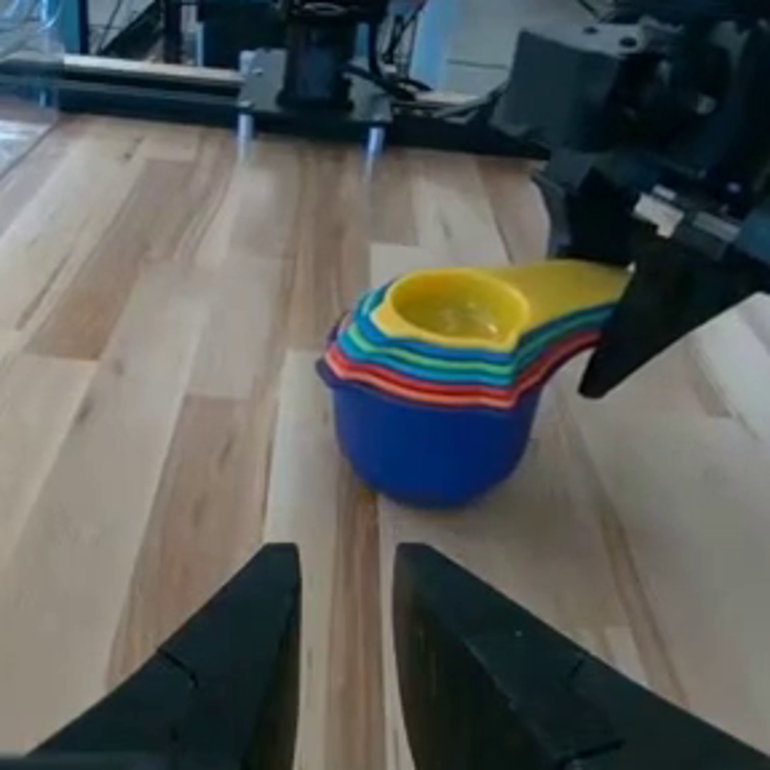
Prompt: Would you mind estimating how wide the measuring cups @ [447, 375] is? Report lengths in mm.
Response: about 76 millimetres

